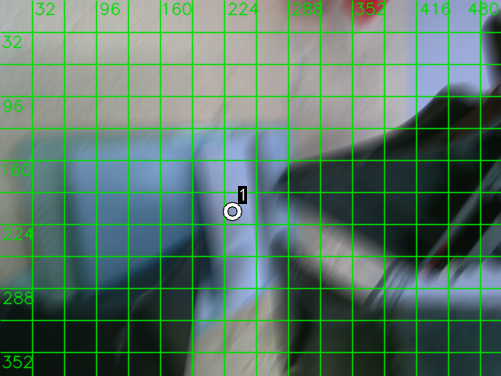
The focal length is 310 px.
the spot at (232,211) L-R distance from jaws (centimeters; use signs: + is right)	-0.3
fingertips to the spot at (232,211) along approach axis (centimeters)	1.7
